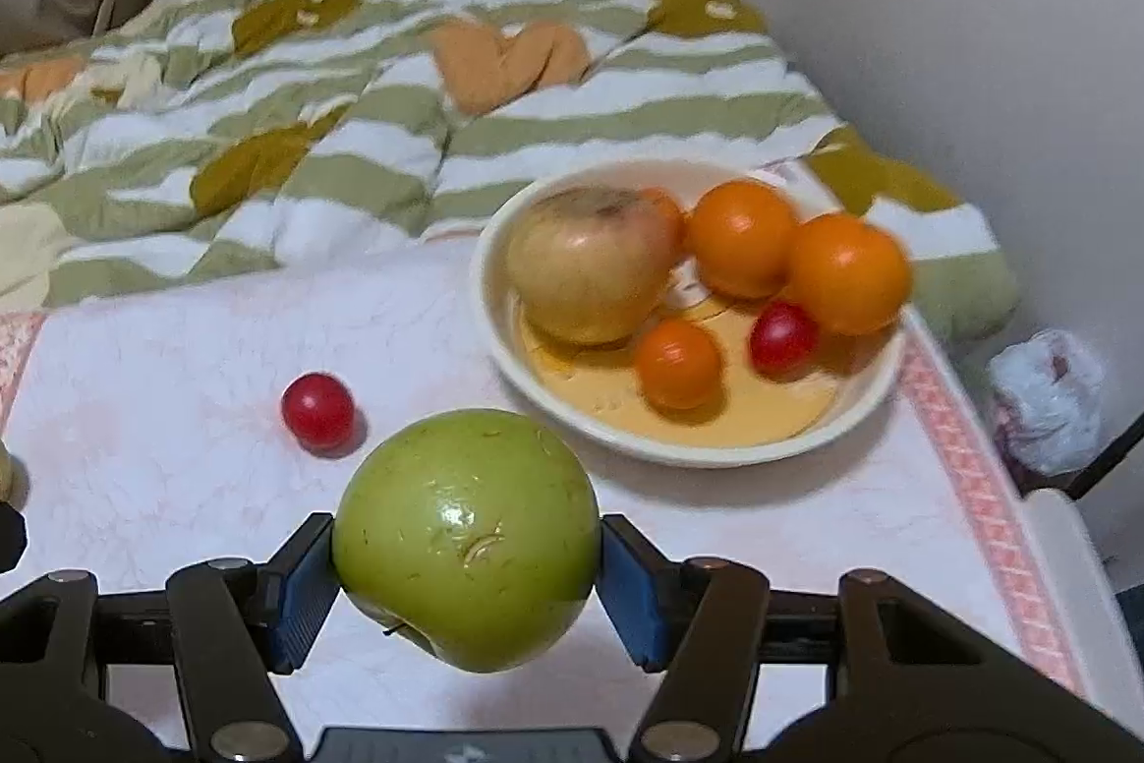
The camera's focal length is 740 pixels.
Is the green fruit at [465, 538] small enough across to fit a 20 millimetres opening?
No.

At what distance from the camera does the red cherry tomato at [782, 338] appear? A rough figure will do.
Roughly 30 centimetres.

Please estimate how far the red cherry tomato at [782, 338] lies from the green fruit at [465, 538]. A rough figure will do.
Roughly 23 centimetres.

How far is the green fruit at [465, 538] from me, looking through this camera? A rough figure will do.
Roughly 12 centimetres.

